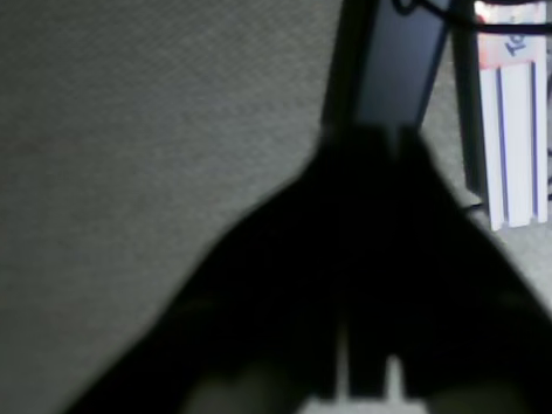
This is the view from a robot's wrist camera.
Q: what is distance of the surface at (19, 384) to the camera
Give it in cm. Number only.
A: 113.1
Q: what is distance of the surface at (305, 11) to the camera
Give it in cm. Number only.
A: 70.7
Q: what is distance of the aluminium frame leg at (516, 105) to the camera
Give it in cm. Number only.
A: 63.2
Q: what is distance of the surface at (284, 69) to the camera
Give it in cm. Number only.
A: 74.7
